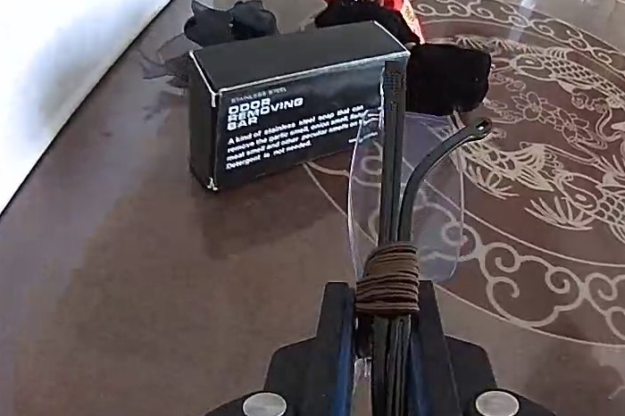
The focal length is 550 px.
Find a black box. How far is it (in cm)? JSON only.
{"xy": [273, 102], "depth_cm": 23.6}
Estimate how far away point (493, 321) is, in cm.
23.8
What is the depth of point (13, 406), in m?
0.159
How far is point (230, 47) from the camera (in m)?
0.238
